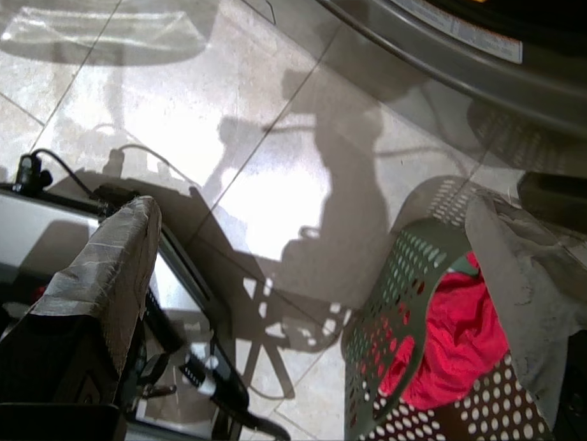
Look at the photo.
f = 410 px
closer one (the red-pink cloth at (457, 342), the green laundry basket at (399, 297)): The green laundry basket
relative depth the spot at (197, 129) wrt the spot at (525, 58): 0.365 metres
the spot at (517, 118) vs the spot at (438, 307) nearer: The spot at (517, 118)
the spot at (381, 98) observed depth: 0.687 metres
depth of the spot at (190, 181): 0.743 metres
viewer distance to the spot at (181, 288): 0.537 metres
